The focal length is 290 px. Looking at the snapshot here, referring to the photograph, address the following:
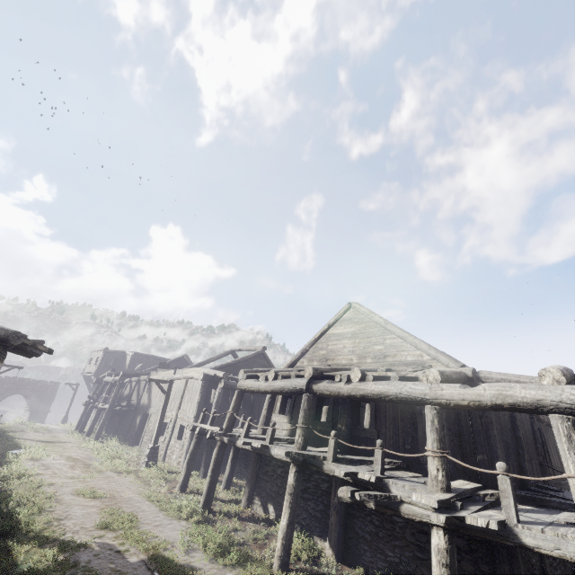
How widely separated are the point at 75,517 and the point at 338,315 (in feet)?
38.1

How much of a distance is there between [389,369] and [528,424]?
5.81 metres

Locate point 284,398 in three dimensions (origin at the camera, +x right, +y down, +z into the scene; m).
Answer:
(-0.15, 5.42, 14.05)

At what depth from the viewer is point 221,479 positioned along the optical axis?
16.0m

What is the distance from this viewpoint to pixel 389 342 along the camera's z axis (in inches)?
440

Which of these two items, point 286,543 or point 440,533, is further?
point 286,543

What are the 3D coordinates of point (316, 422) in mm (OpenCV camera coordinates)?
(1181, 5467, 11625)

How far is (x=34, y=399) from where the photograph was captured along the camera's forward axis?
125ft

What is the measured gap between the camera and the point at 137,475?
1464cm

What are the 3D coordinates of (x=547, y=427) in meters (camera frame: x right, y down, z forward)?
(11.46, 6.15, 12.66)

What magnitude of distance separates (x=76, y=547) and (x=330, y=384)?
7.83m

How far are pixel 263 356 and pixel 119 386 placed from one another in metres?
12.3

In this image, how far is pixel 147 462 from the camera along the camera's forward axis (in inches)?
623

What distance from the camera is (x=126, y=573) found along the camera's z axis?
21.6 ft

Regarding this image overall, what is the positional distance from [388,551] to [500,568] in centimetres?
290

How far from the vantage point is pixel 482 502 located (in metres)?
6.20

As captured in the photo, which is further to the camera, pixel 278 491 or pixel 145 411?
pixel 145 411

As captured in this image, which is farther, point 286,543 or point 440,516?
point 286,543

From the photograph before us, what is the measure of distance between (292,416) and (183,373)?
12.0m

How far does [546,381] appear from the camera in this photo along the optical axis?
5832mm

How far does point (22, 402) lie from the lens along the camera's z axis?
2571 inches

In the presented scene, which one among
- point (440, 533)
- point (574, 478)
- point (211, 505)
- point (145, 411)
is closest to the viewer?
point (574, 478)

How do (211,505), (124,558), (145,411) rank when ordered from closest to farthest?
(124,558) → (211,505) → (145,411)
